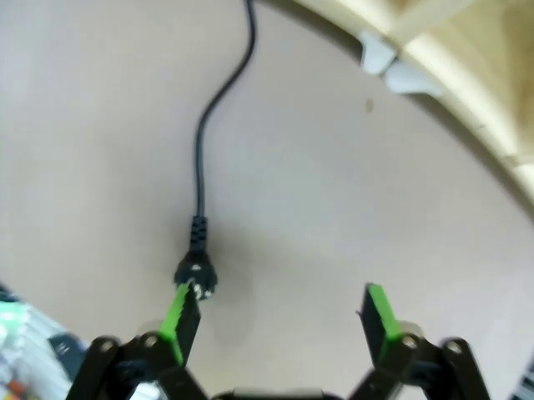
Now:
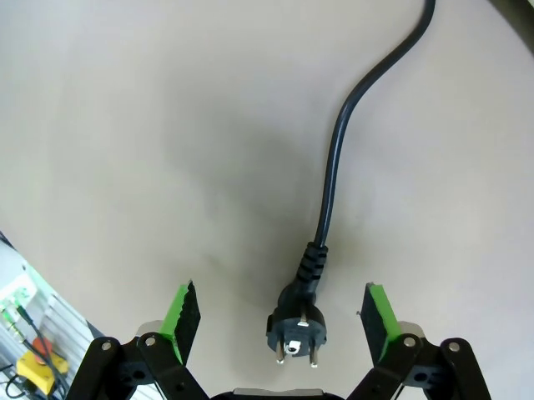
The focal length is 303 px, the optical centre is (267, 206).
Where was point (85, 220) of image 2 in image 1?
[45, 233]
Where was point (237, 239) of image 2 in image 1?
[148, 223]
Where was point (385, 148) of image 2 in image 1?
[234, 143]
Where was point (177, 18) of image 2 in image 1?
[93, 84]
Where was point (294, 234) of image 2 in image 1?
[185, 212]
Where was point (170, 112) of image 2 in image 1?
[95, 146]
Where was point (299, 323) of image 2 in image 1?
[193, 268]
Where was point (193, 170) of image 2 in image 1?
[114, 181]
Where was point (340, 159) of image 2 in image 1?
[205, 156]
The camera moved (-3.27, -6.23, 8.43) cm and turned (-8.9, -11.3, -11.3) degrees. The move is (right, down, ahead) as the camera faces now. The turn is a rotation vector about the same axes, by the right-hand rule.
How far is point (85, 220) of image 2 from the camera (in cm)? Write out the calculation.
Match in image 1: (45, 233)
Lens distortion: too large to triangulate
Depth by eye ≈ 19.3 cm
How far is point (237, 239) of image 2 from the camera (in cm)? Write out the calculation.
Match in image 1: (148, 223)
Lens distortion: too large to triangulate
Depth by eye ≈ 18.7 cm
